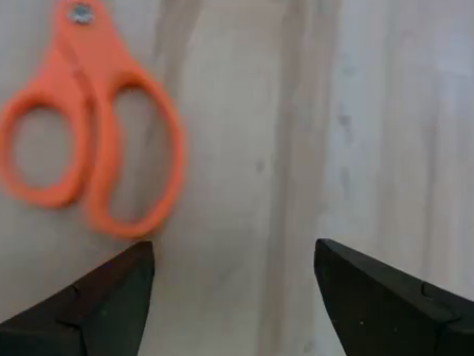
Query: You're trying to reach the orange scissors located at (89, 70). Move left or right?
Result: left
Query: Tell me whether the hand should shift up or down, as the wrist camera sees it, to point at the orange scissors located at (89, 70).
Result: up
Query: Would the gripper still be short of the orange scissors located at (89, 70) after advancing 3.2 cm in the direction it points? Return a boolean.
Result: False
